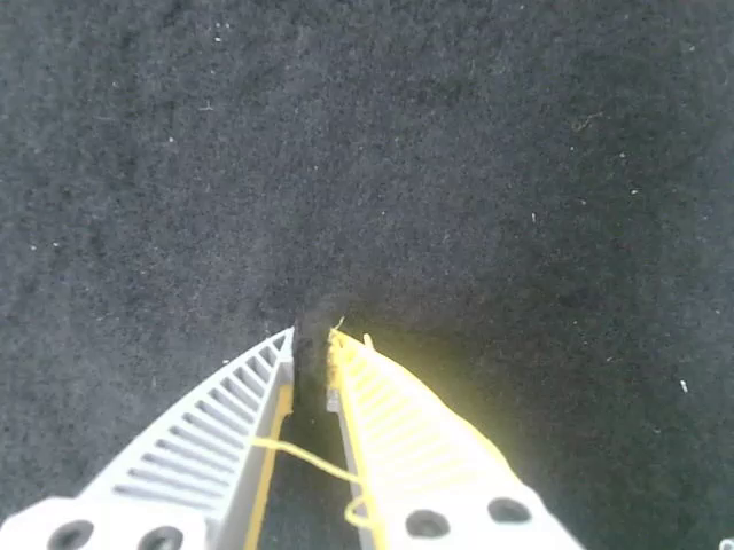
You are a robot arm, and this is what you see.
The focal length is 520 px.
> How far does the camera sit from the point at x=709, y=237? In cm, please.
14 cm.
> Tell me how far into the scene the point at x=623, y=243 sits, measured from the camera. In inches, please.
5 in.
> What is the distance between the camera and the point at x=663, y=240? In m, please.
0.14 m.
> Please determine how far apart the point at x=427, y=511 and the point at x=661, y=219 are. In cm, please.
11 cm.
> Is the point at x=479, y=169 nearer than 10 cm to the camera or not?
No.
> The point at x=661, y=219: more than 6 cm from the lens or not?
Yes.
